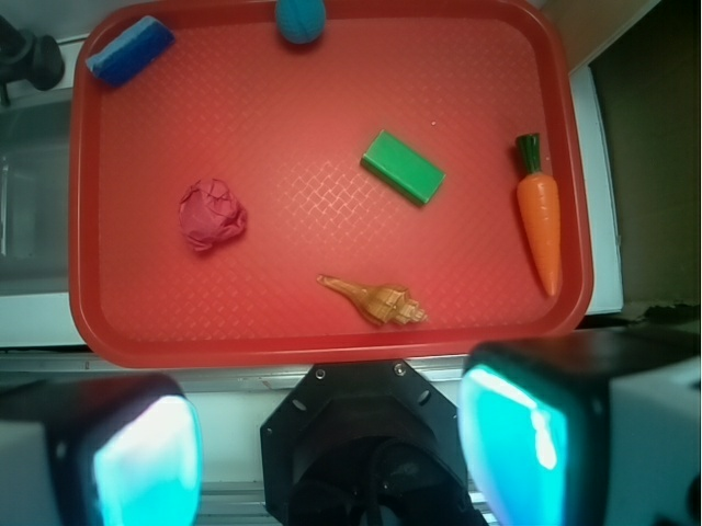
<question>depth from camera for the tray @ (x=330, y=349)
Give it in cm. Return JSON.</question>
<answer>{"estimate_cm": 27.2}</answer>
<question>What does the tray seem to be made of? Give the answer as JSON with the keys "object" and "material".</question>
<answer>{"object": "tray", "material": "plastic"}</answer>
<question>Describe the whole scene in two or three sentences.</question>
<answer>A red tray seen from above holds a handful of scattered items: a blue sponge-like block, a blue ball, a green block, a crumpled pinkish-red ball, a carrot and a golden-brown shell. Two dark gripper fingers with glowing cyan pads reach in from the bottom of the view. A grey basin is partly visible at the left.</answer>
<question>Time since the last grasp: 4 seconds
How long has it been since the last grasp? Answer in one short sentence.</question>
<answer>It has been 4 seconds since the last grasp.</answer>
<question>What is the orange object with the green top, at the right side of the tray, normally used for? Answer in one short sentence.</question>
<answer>A carrot is normally eaten as food, though this one may be a toy for pretend play.</answer>
